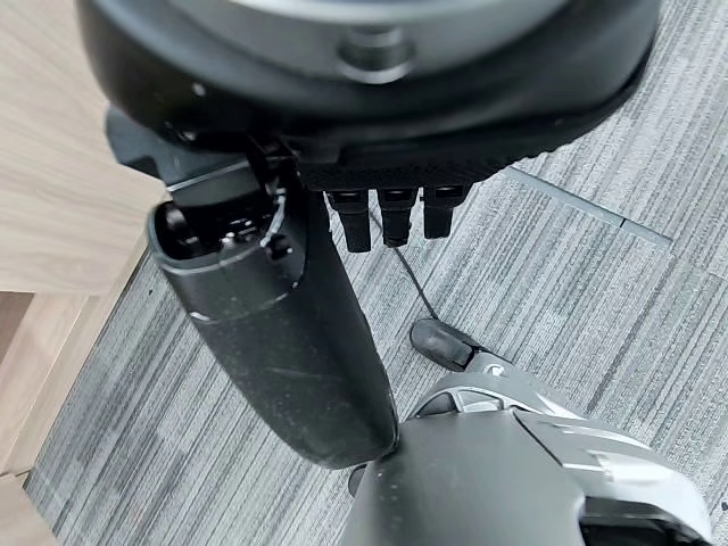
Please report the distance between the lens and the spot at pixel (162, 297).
Roughly 0.69 metres.
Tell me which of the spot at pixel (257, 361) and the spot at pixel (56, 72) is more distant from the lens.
The spot at pixel (56, 72).
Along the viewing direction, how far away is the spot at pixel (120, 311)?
Roughly 0.70 metres.
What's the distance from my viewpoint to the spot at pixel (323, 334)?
Roughly 0.07 metres.
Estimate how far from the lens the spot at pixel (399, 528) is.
Roughly 0.09 metres.
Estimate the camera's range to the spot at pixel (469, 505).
Roughly 0.09 metres.
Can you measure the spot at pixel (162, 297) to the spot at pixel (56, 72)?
Roughly 0.39 metres.
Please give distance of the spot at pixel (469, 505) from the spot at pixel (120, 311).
Roughly 0.79 metres.
